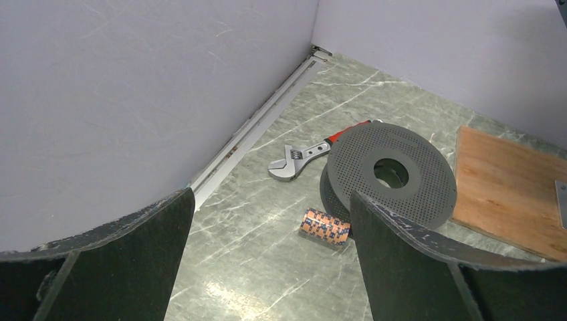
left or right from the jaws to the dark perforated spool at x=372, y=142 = Right
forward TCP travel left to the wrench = 8.7 in
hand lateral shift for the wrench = Right: 0.3 in
